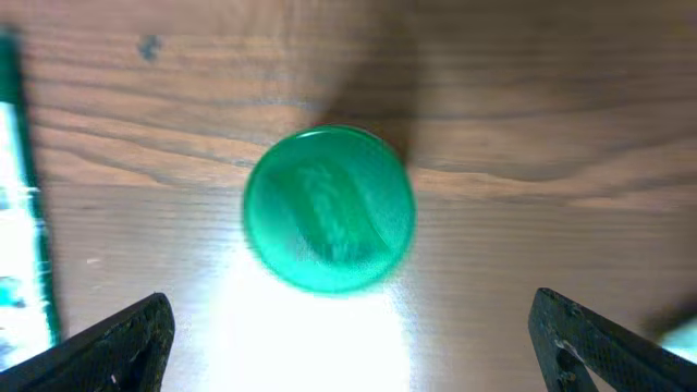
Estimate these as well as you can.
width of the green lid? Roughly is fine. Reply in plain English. That'd be about 0.06 meters.
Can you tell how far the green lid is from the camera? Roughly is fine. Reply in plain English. Close to 0.13 meters.
